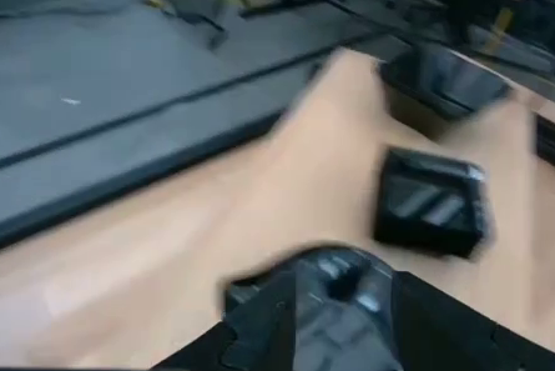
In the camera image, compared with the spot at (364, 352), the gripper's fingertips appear higher.
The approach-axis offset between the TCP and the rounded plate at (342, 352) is 48 millimetres.
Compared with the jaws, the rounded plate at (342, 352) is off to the right.
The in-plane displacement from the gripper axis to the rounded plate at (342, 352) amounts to 11 millimetres to the right and 59 millimetres down.
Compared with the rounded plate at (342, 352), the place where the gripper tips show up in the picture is higher.
